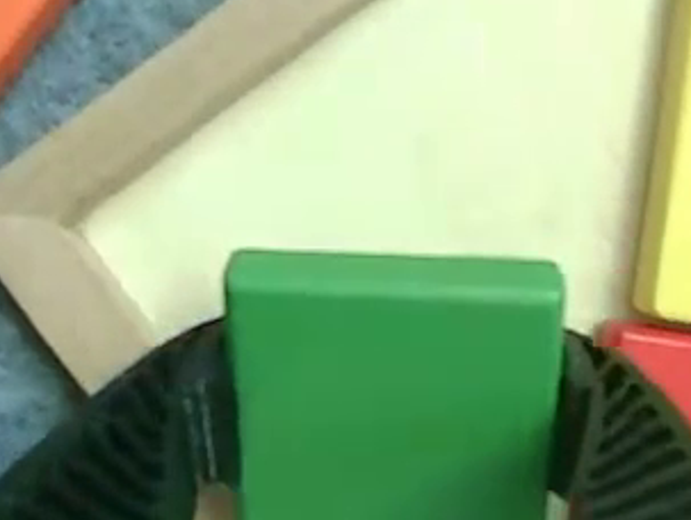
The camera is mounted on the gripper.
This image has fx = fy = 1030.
What is the distance between the camera and the green square near (395, 404)?
A: 6.0 centimetres B: 11.5 centimetres
Answer: B
Give the depth of the point at (505, 432) relative to the camera.
A: 11.5 centimetres B: 21.7 centimetres
Answer: A
Is the camera more than 30 centimetres away from the point at (662, 261)?
A: Yes B: No
Answer: B
The point at (322, 265) — depth?
A: 22.0 centimetres B: 11.2 centimetres
Answer: B
